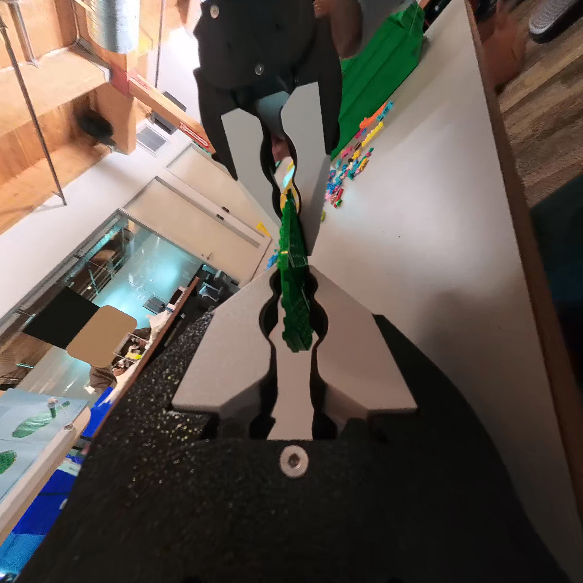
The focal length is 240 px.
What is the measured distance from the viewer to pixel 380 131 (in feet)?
1.444

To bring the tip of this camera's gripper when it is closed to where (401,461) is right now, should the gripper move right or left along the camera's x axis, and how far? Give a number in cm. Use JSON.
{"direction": "right", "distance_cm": 2.2}

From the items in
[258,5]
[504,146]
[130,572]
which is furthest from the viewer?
[504,146]

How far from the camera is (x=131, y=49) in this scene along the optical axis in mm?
2485

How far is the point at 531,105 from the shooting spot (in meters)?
1.174

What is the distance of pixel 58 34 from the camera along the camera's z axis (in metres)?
2.699

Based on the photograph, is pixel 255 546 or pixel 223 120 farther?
pixel 223 120

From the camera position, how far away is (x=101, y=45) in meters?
2.336

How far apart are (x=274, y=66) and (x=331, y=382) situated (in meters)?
0.175

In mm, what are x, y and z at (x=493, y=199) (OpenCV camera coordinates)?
(127, -58, 153)

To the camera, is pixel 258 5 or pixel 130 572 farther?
pixel 258 5

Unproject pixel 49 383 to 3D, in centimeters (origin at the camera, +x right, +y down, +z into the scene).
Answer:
(-286.0, 108.3, 289.2)

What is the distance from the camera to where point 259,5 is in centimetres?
13.9

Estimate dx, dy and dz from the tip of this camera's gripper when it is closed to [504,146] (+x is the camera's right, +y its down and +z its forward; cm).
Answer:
(16.4, -9.7, 3.7)

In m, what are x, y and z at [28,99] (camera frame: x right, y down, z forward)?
(-2.345, -1.715, 2.180)

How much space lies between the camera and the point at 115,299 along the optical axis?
3553 millimetres

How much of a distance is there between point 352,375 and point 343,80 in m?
0.629

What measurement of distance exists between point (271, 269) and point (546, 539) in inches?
5.13

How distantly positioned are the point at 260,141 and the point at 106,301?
4.240 m

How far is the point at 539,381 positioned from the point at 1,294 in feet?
14.757

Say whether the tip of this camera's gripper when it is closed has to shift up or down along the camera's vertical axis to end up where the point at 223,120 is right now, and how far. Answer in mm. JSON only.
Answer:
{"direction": "up", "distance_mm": 95}

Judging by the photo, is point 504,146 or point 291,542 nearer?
point 291,542

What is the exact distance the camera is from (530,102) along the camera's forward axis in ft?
3.906

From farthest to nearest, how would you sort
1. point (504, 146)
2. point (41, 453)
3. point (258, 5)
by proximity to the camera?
point (41, 453) > point (504, 146) > point (258, 5)

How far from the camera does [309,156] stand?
0.499ft

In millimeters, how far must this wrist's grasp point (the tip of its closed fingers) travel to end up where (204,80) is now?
130
